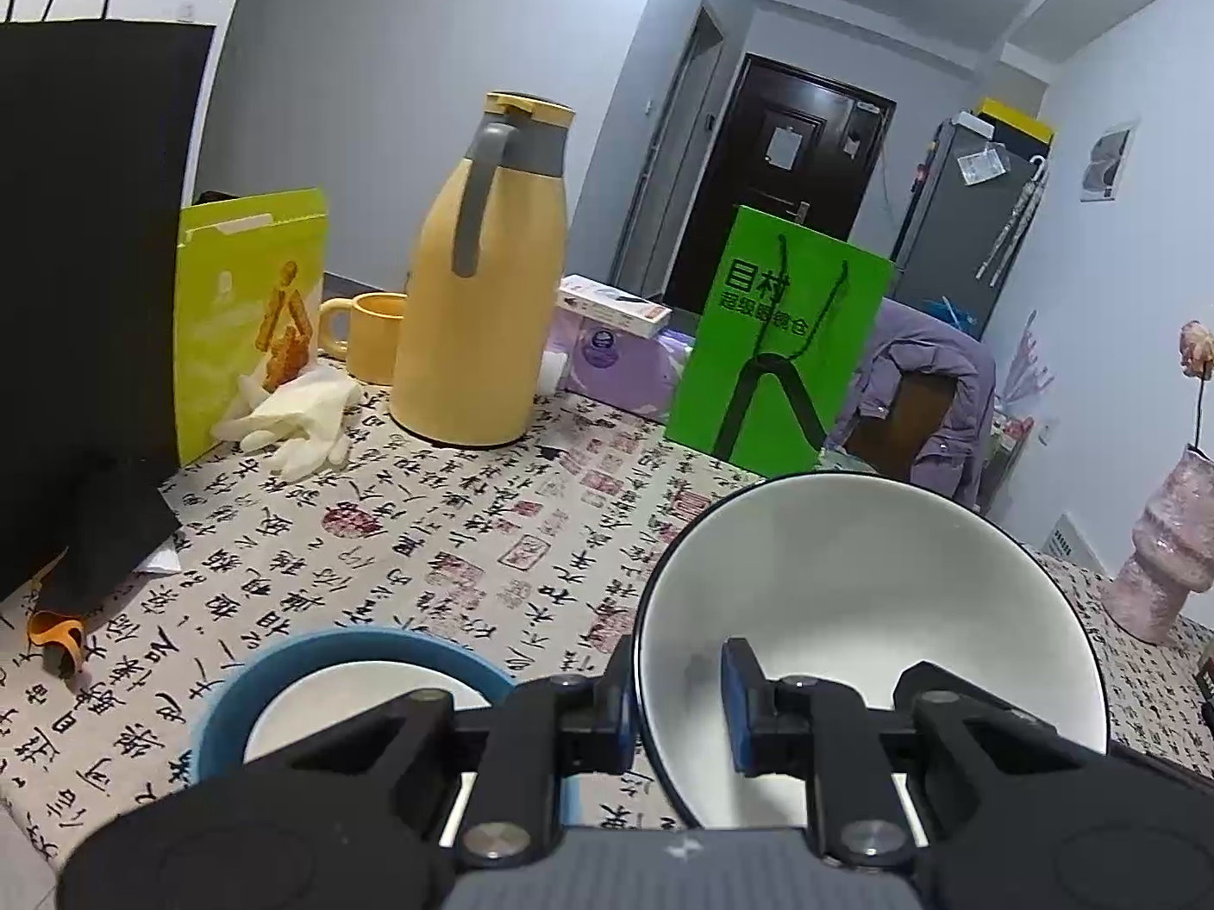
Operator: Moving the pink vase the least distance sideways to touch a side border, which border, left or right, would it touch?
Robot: Right
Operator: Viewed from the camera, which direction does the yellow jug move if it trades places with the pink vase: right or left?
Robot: Right
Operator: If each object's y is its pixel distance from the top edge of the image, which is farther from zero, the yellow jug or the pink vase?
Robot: The pink vase
